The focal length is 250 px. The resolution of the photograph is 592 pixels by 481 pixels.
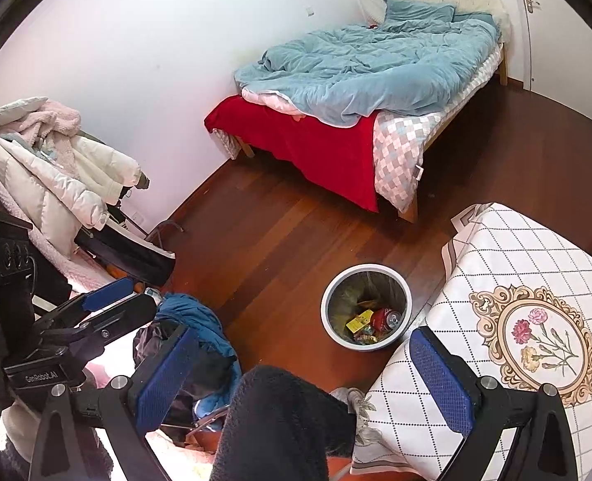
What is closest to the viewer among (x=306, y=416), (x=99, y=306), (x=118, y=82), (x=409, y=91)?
(x=99, y=306)

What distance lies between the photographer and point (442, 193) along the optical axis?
105.2 cm

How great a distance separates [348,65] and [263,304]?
3.852ft

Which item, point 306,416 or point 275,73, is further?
point 275,73

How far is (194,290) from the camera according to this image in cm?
131.0

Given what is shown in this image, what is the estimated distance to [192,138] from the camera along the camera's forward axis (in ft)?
5.48

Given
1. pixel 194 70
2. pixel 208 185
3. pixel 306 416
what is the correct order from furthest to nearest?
1. pixel 208 185
2. pixel 194 70
3. pixel 306 416

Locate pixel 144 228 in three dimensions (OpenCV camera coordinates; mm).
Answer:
(-1170, -110, 1714)

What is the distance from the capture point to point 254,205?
1.52 m

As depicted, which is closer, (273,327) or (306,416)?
(306,416)

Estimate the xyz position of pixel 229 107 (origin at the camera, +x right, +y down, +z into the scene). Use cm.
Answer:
(-44.6, -88.9, 149.7)

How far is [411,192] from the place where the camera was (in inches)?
31.54

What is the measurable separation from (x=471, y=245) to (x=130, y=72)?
1.96m

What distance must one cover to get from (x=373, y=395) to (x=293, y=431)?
0.15 meters

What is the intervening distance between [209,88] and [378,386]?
196.5cm

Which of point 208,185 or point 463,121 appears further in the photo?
point 208,185

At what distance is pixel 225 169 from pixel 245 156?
18.8 centimetres

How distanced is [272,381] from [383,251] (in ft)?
2.45

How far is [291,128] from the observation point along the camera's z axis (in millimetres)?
1079

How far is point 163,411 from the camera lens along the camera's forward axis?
6.9 centimetres

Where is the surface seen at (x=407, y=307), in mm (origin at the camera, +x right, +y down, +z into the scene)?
(281, 166, 580)

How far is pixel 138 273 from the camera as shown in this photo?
946mm

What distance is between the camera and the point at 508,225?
42.0cm
